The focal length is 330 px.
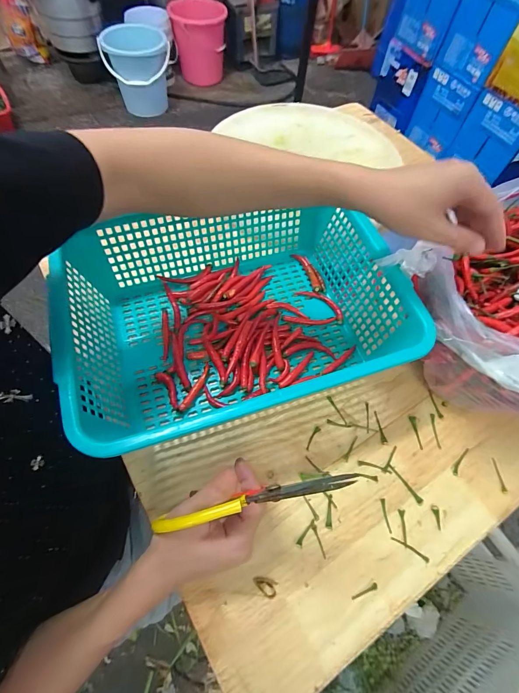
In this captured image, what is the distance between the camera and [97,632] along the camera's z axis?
286mm

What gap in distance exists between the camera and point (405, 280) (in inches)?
15.37

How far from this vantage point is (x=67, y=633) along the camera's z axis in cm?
30.0

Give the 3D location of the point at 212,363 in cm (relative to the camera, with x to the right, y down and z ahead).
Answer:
(-6.3, 2.3, 44.9)

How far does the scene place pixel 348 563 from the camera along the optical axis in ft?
1.159

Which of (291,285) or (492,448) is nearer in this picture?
(492,448)

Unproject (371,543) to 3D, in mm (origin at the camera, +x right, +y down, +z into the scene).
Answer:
(122, 214, 363)

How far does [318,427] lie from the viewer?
42.0 cm

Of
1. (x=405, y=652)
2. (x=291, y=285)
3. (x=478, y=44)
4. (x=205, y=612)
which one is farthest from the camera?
(x=478, y=44)

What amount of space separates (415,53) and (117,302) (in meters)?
1.499

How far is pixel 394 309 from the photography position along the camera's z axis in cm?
40.7

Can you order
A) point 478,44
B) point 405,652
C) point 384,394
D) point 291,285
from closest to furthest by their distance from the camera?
point 384,394 < point 291,285 < point 405,652 < point 478,44

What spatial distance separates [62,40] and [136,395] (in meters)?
2.542

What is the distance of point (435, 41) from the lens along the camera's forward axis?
1.167m

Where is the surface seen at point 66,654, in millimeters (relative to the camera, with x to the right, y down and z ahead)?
(-165, 264, 285)

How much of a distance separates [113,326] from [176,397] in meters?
0.134

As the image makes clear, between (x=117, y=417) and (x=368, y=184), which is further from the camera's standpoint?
(x=117, y=417)

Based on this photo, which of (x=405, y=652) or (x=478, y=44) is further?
(x=478, y=44)

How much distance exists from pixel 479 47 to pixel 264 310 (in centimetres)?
127.9

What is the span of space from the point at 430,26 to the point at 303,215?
4.082 feet

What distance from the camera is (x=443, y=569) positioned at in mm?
356

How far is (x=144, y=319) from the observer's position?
477 millimetres

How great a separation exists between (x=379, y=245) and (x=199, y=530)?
372 millimetres
